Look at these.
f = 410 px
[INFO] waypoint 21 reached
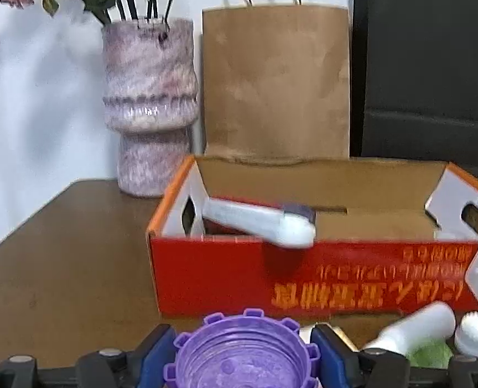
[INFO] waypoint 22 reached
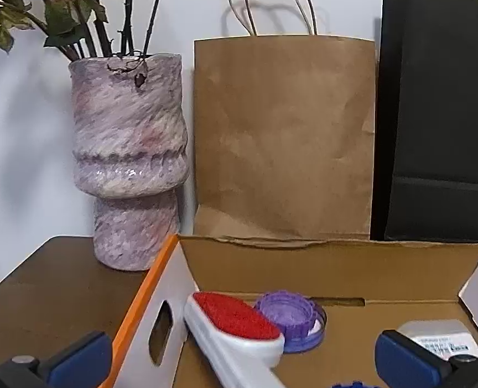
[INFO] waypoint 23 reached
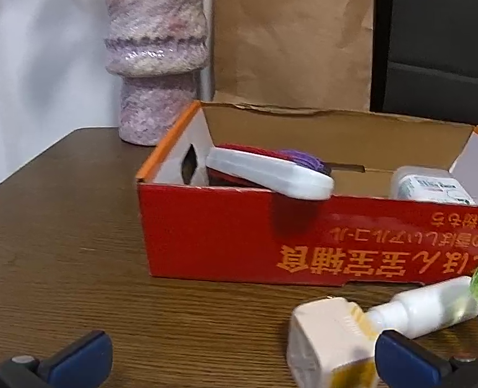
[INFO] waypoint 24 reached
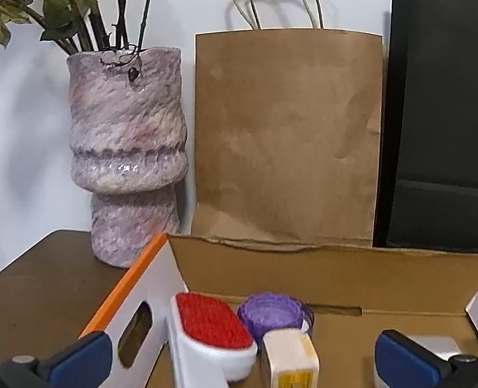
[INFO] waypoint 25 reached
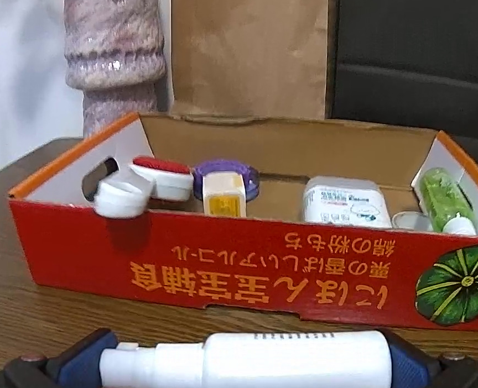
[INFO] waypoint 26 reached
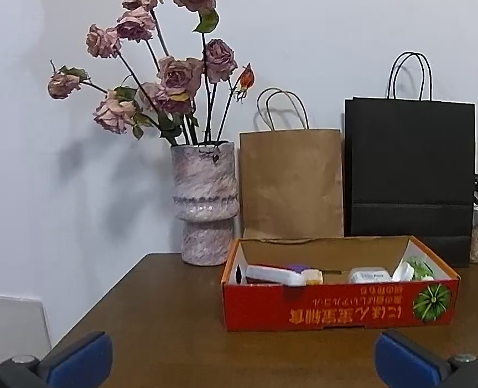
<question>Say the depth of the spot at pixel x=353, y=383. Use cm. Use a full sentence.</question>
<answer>The spot at pixel x=353, y=383 lies at roughly 39.6 cm from the camera.</answer>
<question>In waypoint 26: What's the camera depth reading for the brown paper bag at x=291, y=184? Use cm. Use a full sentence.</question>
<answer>The camera sees the brown paper bag at x=291, y=184 at a depth of 79.8 cm.</answer>
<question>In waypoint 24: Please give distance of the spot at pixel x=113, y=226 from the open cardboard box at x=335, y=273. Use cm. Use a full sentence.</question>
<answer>The real-world distance between the spot at pixel x=113, y=226 and the open cardboard box at x=335, y=273 is approximately 23.8 cm.</answer>
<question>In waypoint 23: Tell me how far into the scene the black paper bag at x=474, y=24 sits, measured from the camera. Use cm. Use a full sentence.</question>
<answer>The range from the camera to the black paper bag at x=474, y=24 is 40.2 cm.</answer>
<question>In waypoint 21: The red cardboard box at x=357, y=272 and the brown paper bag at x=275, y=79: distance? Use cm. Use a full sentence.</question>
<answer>distance from the red cardboard box at x=357, y=272 to the brown paper bag at x=275, y=79 is roughly 33.2 cm</answer>
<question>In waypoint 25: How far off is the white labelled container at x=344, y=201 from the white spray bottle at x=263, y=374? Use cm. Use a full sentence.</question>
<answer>From the white spray bottle at x=263, y=374 to the white labelled container at x=344, y=201 it is 19.7 cm.</answer>
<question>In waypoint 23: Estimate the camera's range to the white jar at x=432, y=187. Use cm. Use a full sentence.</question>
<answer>Looking through the camera, the white jar at x=432, y=187 is about 31.1 cm away.</answer>
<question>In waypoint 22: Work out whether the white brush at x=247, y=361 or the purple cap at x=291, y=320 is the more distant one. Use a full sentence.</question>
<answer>Of the white brush at x=247, y=361 and the purple cap at x=291, y=320, the more remote from the camera is the purple cap.</answer>
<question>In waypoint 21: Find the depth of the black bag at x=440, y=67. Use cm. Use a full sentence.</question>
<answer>From the lens, the black bag at x=440, y=67 is about 47.0 cm away.</answer>
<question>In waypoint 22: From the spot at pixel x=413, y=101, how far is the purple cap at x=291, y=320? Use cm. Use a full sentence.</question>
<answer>The 3D distance between the spot at pixel x=413, y=101 and the purple cap at x=291, y=320 comes to 23.7 cm.</answer>
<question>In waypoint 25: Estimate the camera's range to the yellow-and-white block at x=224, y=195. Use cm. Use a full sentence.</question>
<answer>The distance from the camera to the yellow-and-white block at x=224, y=195 is 31.3 cm.</answer>
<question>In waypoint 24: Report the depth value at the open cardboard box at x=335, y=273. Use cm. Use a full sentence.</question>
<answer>Along the camera's viewing axis, the open cardboard box at x=335, y=273 is 36.3 cm out.</answer>
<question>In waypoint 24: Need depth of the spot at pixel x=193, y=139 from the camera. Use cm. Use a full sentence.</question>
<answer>Measured from the camera, the spot at pixel x=193, y=139 is 48.7 cm away.</answer>
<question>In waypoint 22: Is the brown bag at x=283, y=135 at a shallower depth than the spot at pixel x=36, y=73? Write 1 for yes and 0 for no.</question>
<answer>1</answer>
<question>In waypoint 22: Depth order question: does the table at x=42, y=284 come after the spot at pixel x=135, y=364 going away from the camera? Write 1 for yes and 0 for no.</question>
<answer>1</answer>
